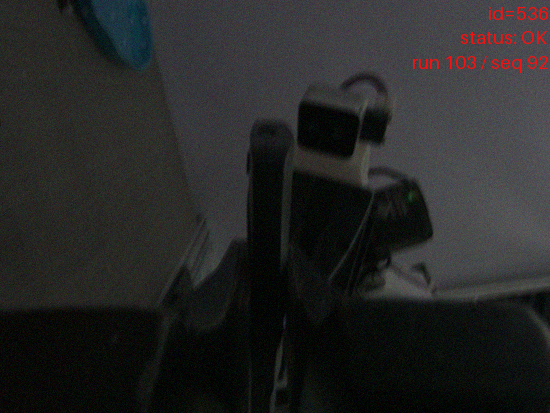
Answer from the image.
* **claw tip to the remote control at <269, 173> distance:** 2.5 inches
